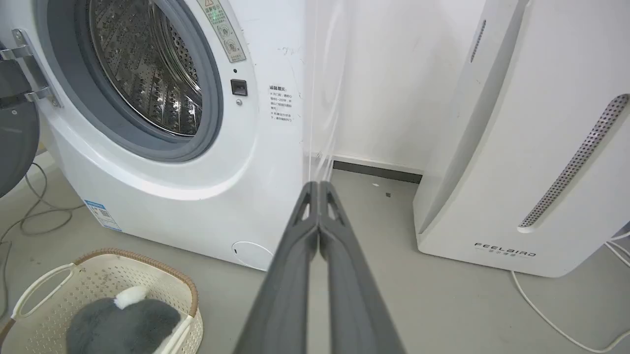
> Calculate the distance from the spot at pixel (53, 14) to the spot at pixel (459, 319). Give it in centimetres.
98.2 cm
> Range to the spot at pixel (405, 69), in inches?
28.2 in
